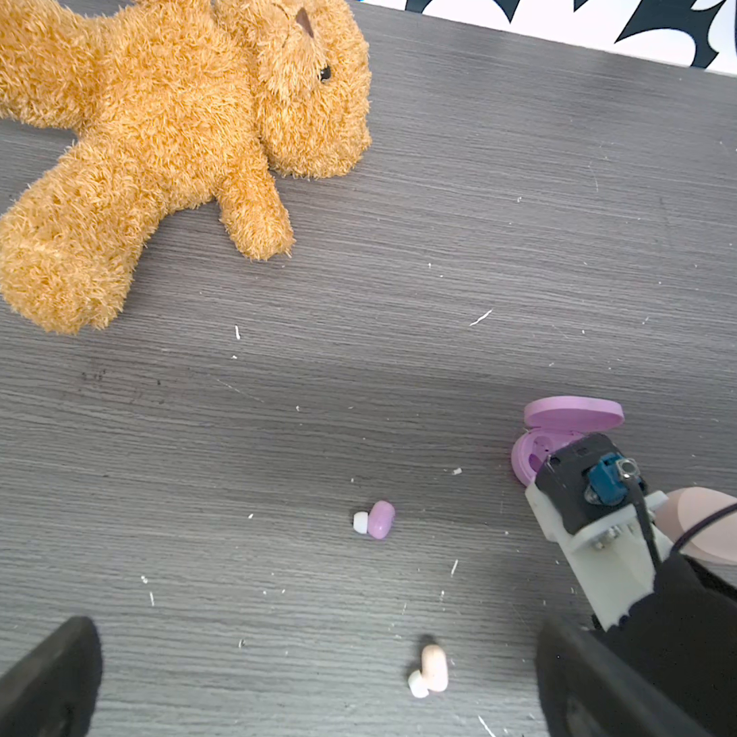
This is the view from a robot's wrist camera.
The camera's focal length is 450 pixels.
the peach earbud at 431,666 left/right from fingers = Right: 69 millimetres.
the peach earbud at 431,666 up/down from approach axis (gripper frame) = Down: 159 millimetres.
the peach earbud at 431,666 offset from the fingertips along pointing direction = 100 millimetres.
